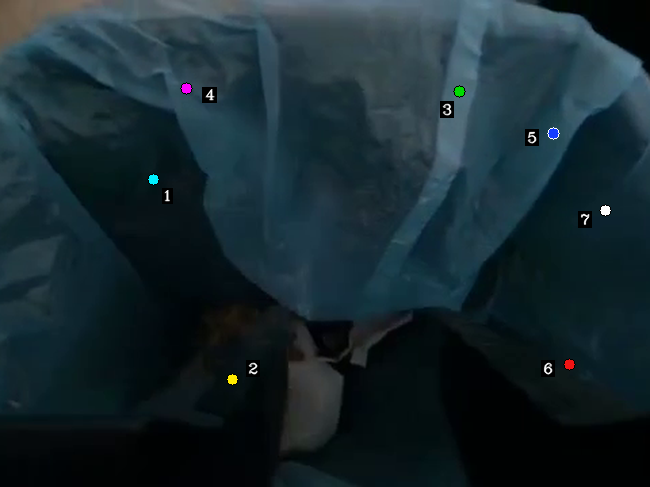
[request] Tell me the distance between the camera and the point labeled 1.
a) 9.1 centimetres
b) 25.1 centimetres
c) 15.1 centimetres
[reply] c
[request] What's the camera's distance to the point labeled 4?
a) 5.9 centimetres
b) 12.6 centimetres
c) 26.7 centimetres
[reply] b
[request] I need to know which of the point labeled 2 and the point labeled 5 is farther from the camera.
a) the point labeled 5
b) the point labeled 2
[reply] a
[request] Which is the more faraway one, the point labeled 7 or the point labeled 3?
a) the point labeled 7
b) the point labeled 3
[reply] a
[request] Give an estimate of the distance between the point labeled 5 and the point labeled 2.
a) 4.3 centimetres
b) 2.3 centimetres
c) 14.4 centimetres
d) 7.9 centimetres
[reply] c
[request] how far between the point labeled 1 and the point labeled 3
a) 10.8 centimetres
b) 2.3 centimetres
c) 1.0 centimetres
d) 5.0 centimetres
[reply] a
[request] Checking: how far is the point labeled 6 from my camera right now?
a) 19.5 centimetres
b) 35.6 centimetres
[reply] a
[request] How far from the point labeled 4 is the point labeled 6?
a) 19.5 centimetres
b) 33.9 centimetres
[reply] a
